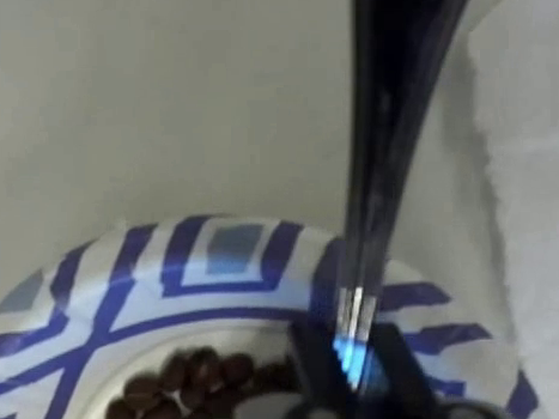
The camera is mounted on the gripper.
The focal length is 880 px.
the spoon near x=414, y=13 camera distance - 13.1 centimeters
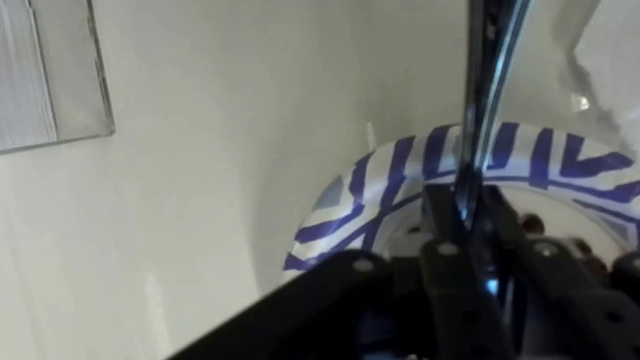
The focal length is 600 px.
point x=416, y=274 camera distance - 12.7 centimeters
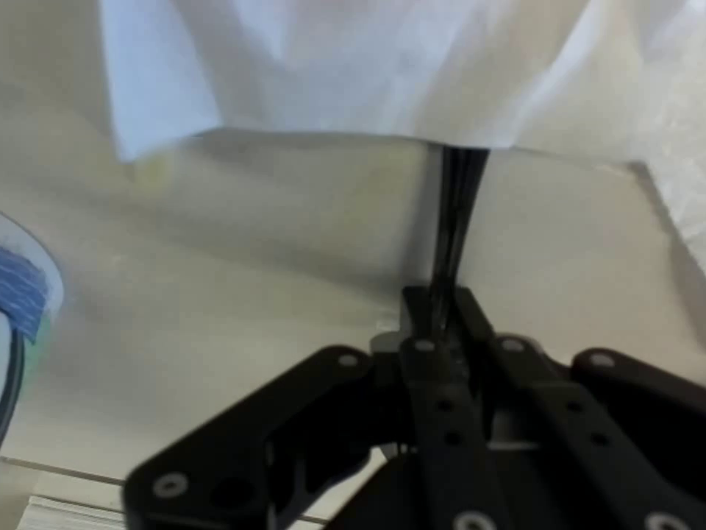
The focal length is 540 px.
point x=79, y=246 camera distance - 16.1 centimeters
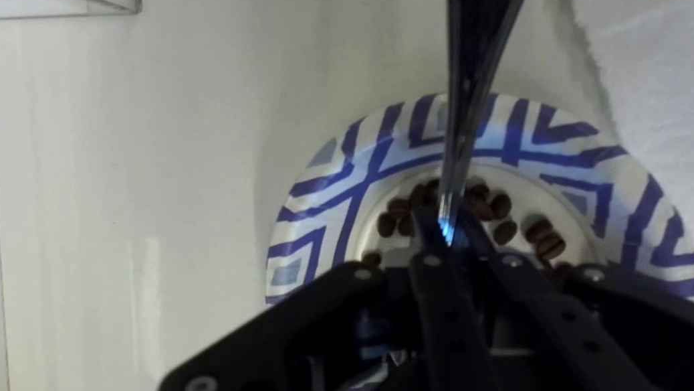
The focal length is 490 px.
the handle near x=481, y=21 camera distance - 12.1 centimeters
